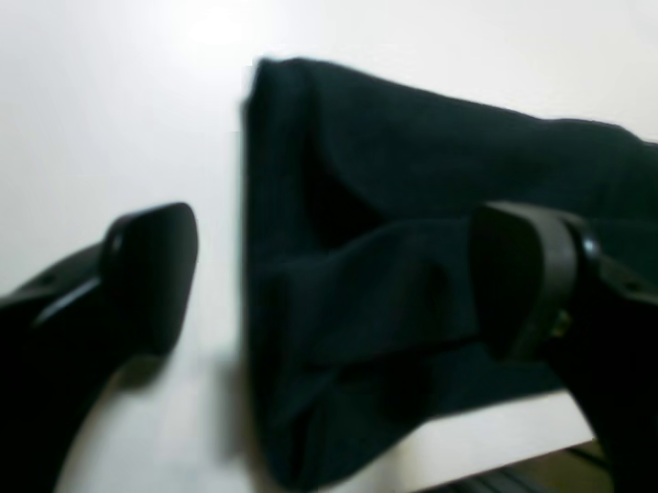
Question: From the camera, how far is the t-shirt @ 384,205 (centimetres)? Answer in JSON.
Answer: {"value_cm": 12.0}

Question: Can you tell how far the spot at pixel 119,458 is from the camera (centimetres)? Answer in JSON.
Answer: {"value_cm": 10.7}

Question: Which is nearer to the camera, would you say: the spot at pixel 456,170 or the spot at pixel 78,64? Answer in JSON.
Answer: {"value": "spot at pixel 78,64"}

Question: How far do you reckon the spot at pixel 647,87 is from the t-shirt @ 384,205 (centimetres)? Answer in JSON.
Answer: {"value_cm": 23.8}

Question: As seen in the photo, which lies farther from the camera: the spot at pixel 647,87 or the spot at pixel 247,270? Answer in JSON.
Answer: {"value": "spot at pixel 647,87"}

Question: Can you tell how far the spot at pixel 247,313 is from the camera (centimetres)? Answer in JSON.
Answer: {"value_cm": 12.3}

